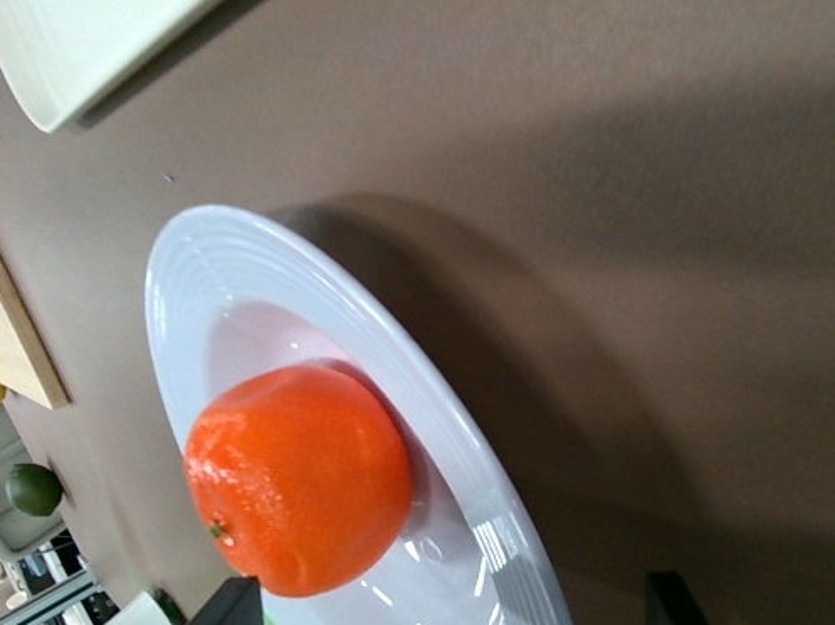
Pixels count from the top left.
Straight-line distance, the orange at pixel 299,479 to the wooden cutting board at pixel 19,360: 65 centimeters.
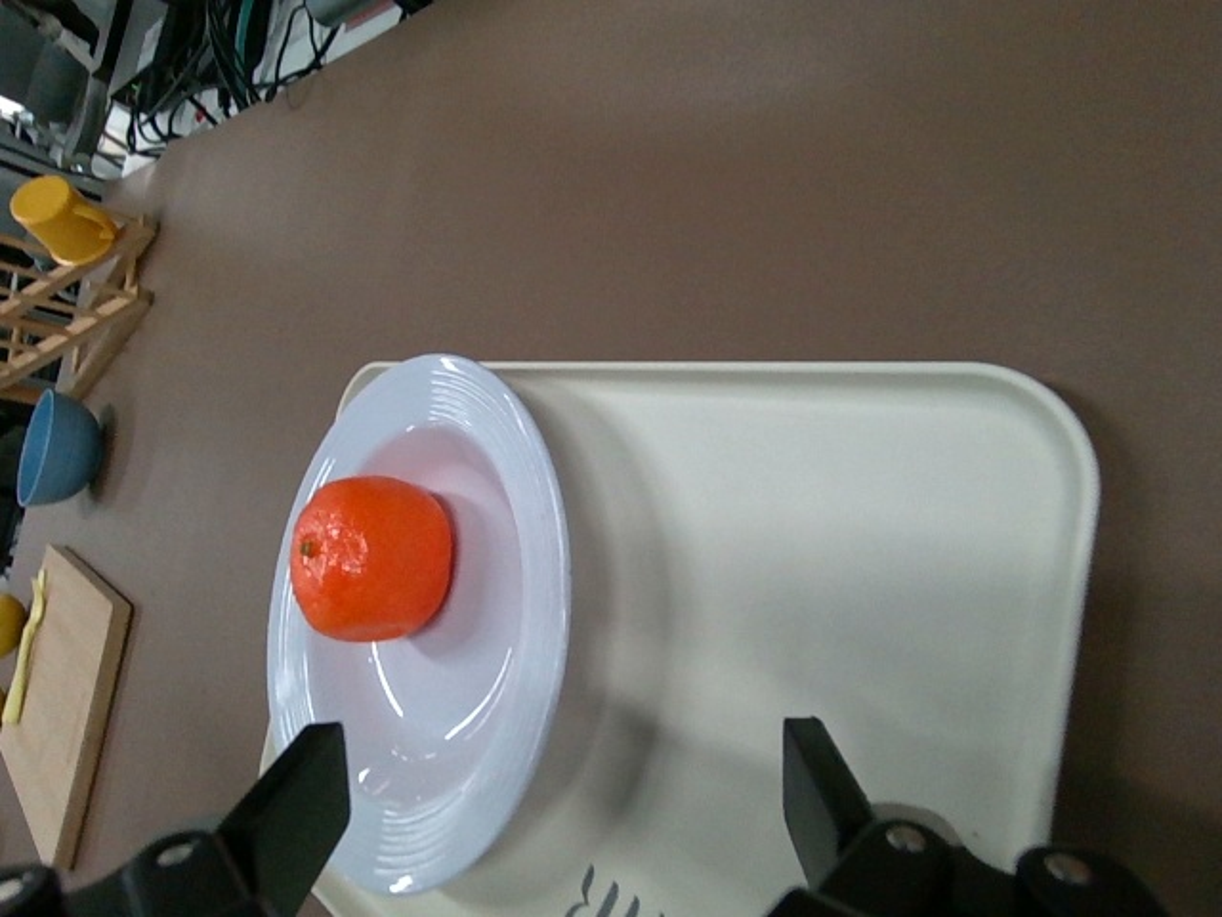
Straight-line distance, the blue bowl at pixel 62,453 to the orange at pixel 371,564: 70 centimeters.
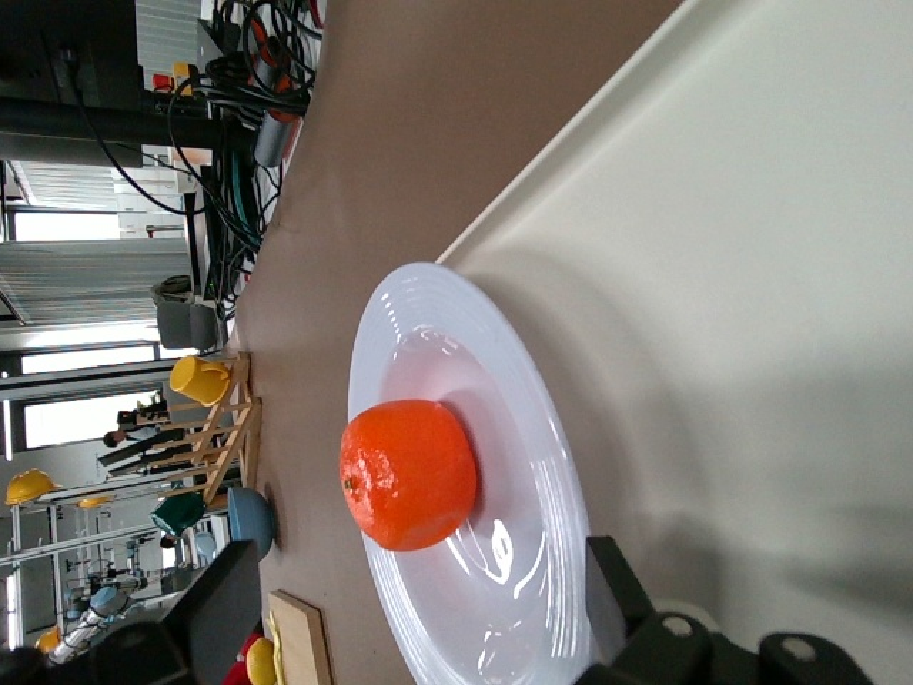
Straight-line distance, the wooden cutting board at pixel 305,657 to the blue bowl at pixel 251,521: 24 centimeters.
